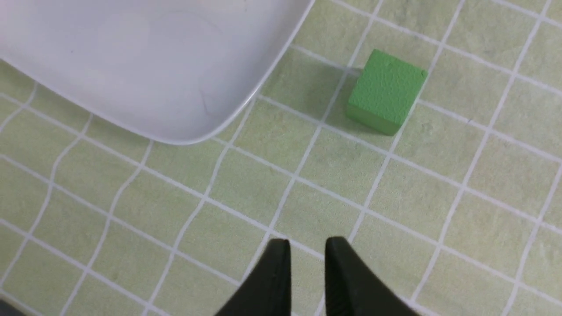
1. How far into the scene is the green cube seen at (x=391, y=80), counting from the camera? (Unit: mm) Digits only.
229
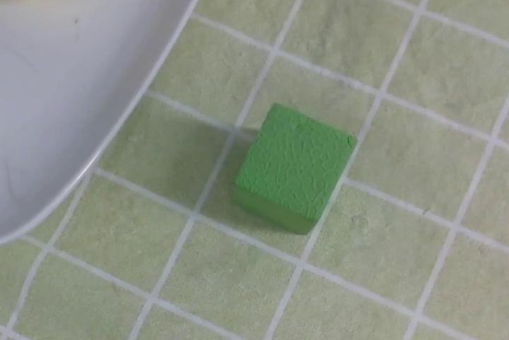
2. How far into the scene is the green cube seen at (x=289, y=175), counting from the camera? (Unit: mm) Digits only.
237
